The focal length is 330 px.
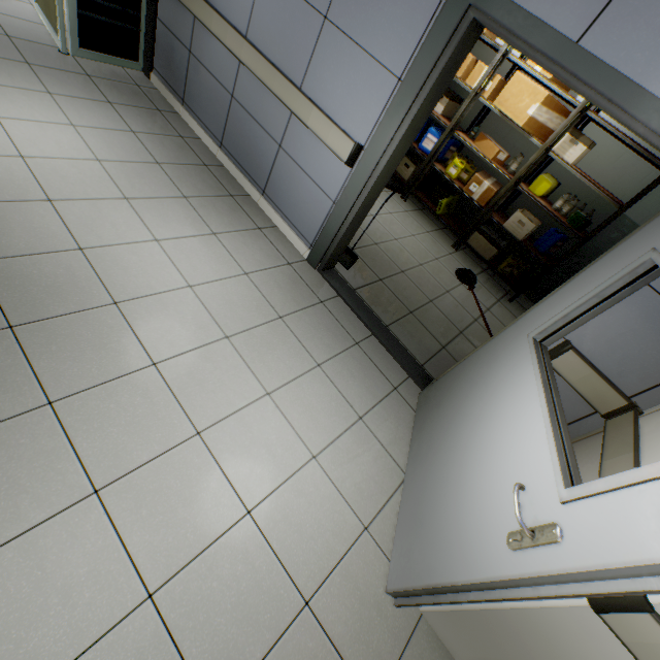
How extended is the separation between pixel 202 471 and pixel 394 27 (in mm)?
2968

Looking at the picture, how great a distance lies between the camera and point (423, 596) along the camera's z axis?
5.23 feet

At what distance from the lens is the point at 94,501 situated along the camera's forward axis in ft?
4.82

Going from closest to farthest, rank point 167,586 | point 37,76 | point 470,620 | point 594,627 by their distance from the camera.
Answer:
1. point 594,627
2. point 167,586
3. point 470,620
4. point 37,76

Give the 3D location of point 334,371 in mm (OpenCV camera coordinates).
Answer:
(36, 326, 2574)

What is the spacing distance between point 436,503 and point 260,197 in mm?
3145

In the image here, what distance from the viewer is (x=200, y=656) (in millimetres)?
1331

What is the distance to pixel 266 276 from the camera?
2879 millimetres

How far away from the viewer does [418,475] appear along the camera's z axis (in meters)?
2.11

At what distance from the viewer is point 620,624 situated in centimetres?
110

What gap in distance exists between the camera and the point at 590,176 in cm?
455

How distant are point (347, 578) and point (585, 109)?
5.27m

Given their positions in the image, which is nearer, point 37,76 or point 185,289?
point 185,289

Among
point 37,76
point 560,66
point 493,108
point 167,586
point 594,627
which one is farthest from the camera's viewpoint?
point 493,108

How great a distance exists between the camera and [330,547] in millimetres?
1798

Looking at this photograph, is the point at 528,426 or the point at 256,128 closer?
the point at 528,426

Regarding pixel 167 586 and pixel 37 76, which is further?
pixel 37 76

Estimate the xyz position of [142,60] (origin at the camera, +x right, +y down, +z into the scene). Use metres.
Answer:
(-2.29, -3.30, 4.04)

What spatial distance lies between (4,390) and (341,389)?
6.19 ft

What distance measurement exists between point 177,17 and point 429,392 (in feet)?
14.9

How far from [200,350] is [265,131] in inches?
89.4

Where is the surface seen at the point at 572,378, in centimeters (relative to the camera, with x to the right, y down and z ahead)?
(152, 31, 207)

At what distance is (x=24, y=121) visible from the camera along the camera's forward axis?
269 cm
